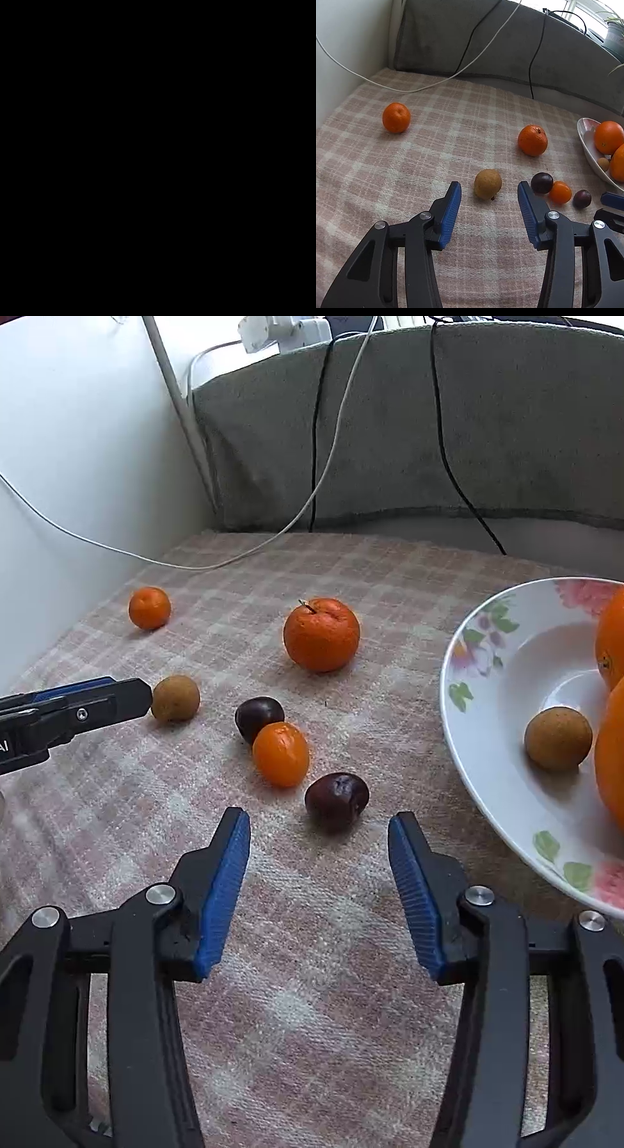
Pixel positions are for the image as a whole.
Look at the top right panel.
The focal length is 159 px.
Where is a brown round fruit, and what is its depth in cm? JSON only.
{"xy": [488, 183], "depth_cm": 14.1}
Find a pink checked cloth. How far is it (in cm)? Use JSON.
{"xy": [441, 132], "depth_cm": 19.3}
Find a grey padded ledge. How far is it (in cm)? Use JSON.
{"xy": [510, 48], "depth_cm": 29.1}
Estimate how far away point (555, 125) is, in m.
0.285
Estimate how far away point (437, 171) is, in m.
0.153
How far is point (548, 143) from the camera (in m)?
0.238
